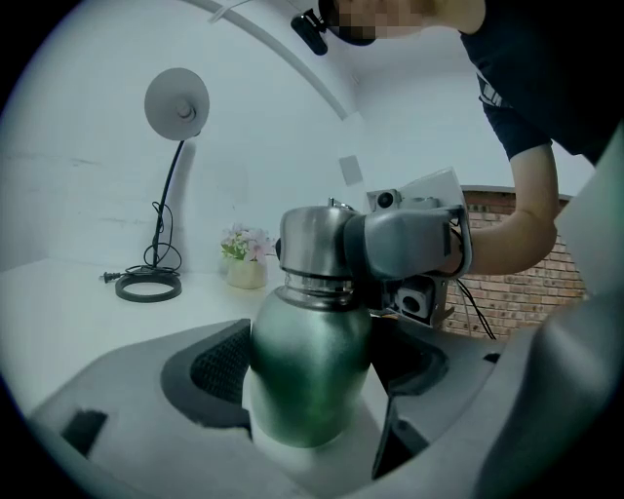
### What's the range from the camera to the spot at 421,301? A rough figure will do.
10 centimeters

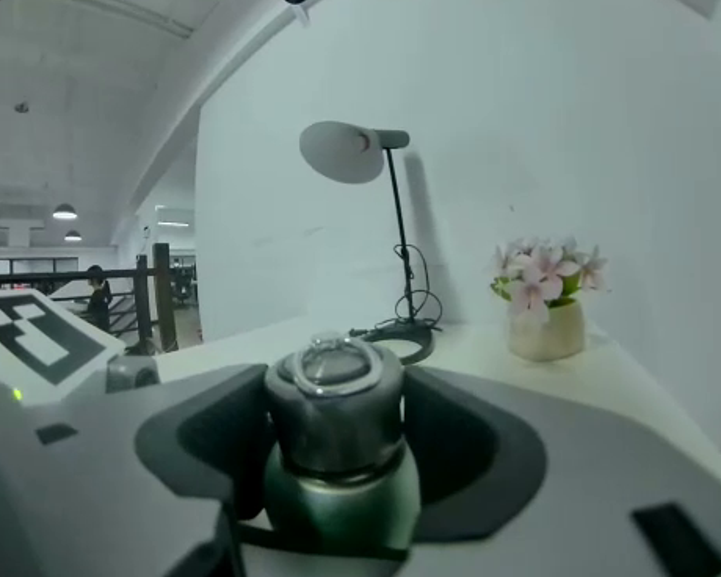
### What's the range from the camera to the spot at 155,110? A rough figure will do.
166 centimeters

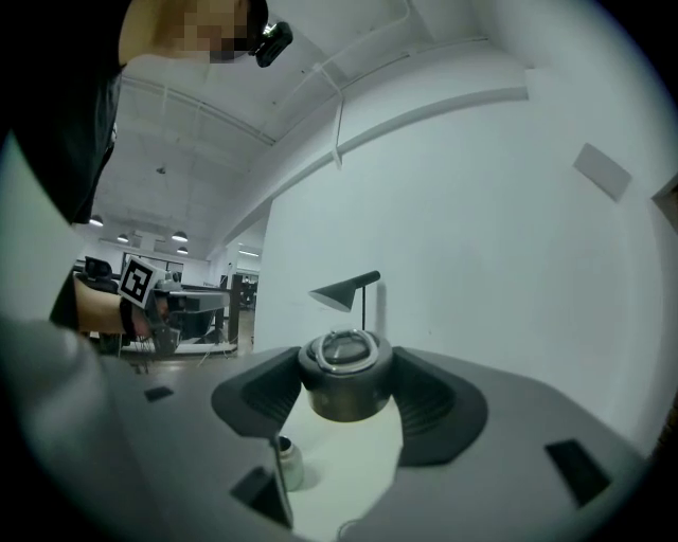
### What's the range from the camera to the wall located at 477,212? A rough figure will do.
45 centimeters

